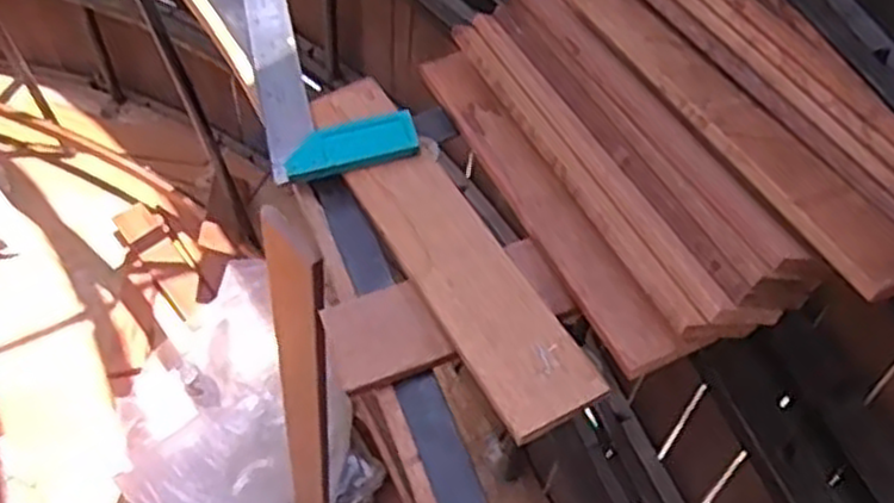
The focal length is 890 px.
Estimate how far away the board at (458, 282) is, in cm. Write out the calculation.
Edge pixels: (318, 98), (562, 420)
Actual size ≈ 28.1 cm
Size in pixels = √((562 - 318)² + (420 - 98)²) = 404 px
Depth = focal length · actual size / size in pixels = 890 · 28.1 / 404 = 61.9 cm
